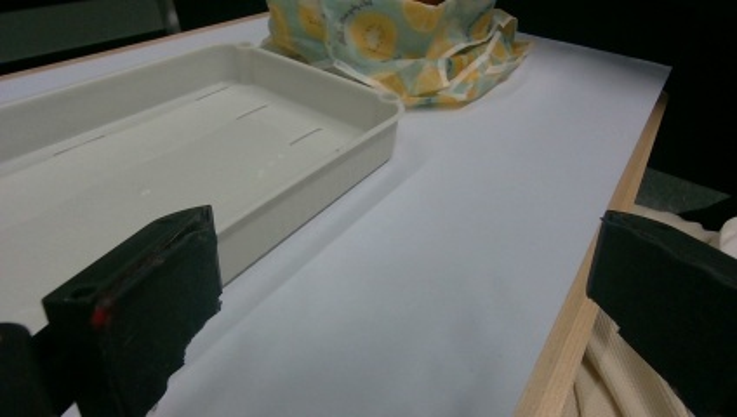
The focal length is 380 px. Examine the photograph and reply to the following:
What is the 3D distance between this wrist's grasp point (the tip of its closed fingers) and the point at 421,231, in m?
0.121

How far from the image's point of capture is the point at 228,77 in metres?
0.363

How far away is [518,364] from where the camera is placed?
17.2cm

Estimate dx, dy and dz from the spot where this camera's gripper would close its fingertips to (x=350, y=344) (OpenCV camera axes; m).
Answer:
(-0.018, 0.056, 0.061)

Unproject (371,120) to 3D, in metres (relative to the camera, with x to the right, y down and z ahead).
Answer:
(0.002, -0.069, 0.294)

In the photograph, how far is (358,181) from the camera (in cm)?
26.1

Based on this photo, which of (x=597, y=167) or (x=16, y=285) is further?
(x=597, y=167)

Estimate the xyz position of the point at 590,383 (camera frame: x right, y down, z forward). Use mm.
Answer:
(123, 97, 208)

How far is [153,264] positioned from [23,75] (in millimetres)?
450

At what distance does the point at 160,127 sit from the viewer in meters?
0.302

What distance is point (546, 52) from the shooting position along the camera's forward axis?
0.488 m

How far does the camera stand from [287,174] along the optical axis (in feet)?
0.870

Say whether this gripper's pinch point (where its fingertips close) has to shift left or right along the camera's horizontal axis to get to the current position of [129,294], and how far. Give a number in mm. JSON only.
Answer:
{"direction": "left", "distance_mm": 47}

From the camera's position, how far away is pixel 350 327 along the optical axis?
0.596 feet

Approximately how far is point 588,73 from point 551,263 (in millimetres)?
329

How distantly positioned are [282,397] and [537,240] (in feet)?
0.555

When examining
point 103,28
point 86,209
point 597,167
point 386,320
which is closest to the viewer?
point 386,320

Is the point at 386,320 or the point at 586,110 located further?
the point at 586,110

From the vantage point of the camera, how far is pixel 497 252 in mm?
222

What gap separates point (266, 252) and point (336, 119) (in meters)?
0.145

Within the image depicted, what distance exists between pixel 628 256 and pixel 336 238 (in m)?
0.165

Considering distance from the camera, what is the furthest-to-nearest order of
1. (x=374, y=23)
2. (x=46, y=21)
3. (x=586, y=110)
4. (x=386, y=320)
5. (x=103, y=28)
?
1. (x=103, y=28)
2. (x=46, y=21)
3. (x=586, y=110)
4. (x=374, y=23)
5. (x=386, y=320)

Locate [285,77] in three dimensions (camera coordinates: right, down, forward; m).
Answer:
(-0.073, -0.116, 0.331)

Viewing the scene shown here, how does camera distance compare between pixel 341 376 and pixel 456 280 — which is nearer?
pixel 341 376

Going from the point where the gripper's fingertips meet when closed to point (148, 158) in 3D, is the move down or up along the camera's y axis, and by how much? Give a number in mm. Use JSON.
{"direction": "up", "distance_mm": 43}

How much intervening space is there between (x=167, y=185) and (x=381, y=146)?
146 millimetres

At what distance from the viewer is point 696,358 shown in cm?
6.4
